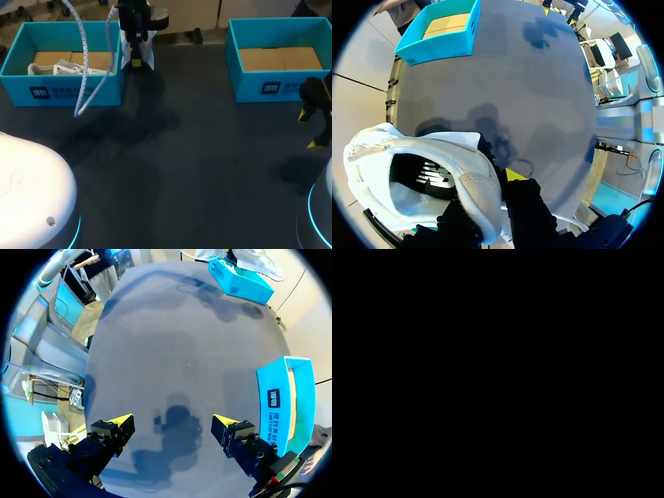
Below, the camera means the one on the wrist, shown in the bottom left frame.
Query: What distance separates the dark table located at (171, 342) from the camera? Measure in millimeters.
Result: It's 339mm away.
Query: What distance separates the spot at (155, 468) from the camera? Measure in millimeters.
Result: It's 256mm away.
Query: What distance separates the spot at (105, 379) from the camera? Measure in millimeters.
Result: It's 326mm away.
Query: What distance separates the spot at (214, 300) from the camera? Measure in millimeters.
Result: It's 378mm away.
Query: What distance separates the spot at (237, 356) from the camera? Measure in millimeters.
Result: It's 318mm away.
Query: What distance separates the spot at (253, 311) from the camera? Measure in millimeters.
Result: It's 363mm away.
